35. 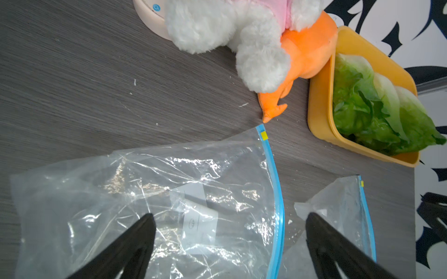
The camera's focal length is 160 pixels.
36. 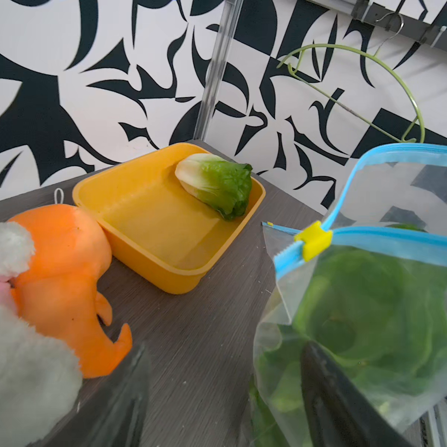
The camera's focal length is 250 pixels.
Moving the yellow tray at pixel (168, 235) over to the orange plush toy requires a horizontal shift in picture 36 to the left.
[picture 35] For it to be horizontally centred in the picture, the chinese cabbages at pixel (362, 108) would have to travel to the left.
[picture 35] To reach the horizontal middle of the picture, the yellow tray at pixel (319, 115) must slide left.
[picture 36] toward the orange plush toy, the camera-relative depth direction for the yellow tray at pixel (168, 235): closer
